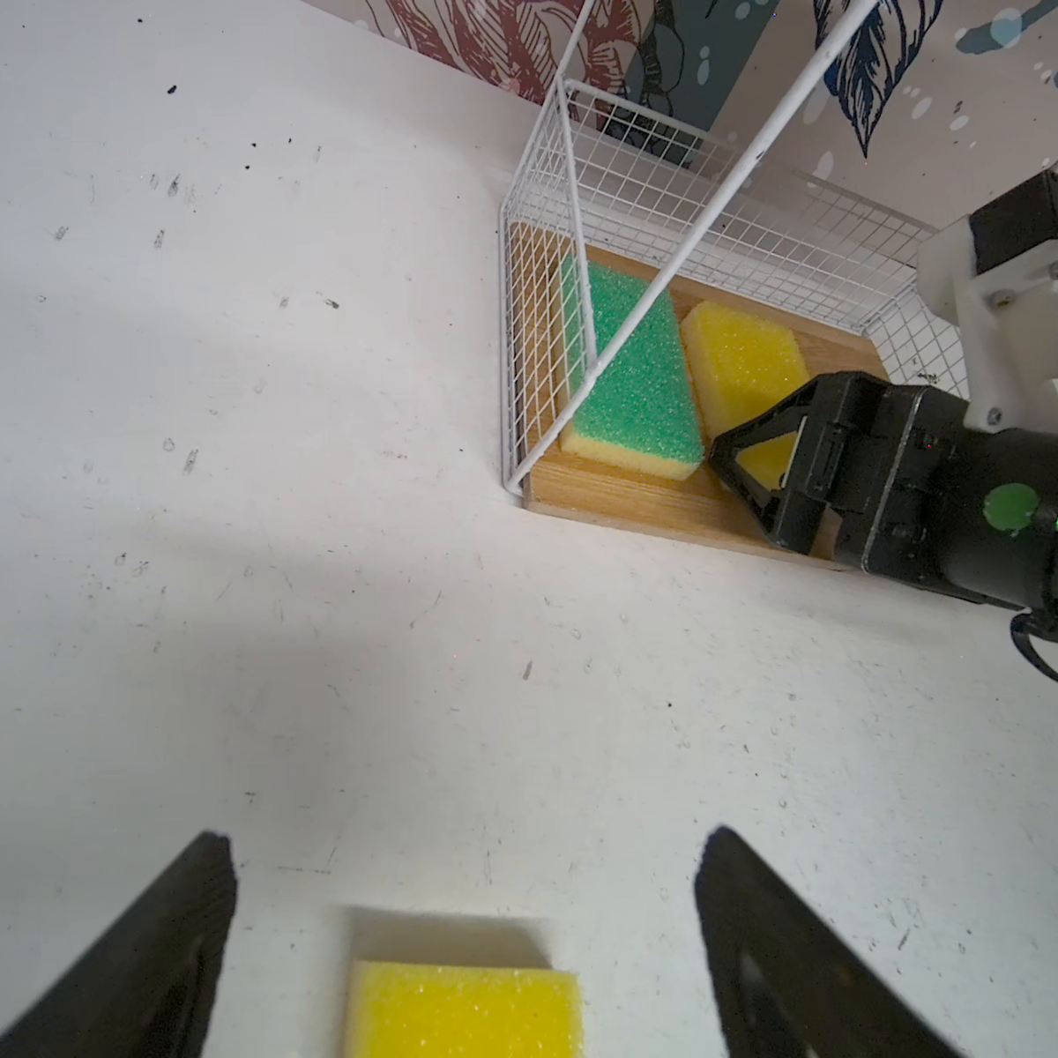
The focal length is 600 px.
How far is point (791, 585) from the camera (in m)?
0.319
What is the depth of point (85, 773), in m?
0.184
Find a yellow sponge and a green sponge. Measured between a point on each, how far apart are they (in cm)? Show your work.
Yellow sponge: pixel (421, 1011), depth ≈ 16.7 cm
Green sponge: pixel (633, 428), depth ≈ 28.0 cm
Offset in the image plane ≈ 19.2 cm
Depth offset = 28.0 − 16.7 = 11.3 cm
Distance = √(offset in the image plane² + depth offset²) = √(19.2² + 11.3²) = 22.3 cm
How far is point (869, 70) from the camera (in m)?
0.473
